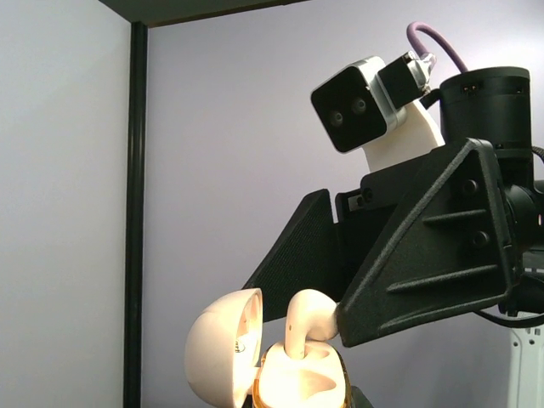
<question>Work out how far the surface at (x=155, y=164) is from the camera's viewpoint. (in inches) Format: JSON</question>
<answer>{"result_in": 36.7}</answer>
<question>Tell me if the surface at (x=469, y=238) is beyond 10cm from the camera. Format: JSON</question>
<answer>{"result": true}</answer>
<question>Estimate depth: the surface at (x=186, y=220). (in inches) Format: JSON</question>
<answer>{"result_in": 35.2}</answer>
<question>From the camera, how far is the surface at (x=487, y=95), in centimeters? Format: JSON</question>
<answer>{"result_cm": 22.5}</answer>
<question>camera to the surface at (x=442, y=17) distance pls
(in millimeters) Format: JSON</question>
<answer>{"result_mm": 696}</answer>
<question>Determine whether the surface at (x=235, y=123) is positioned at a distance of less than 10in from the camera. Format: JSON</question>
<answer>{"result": false}</answer>
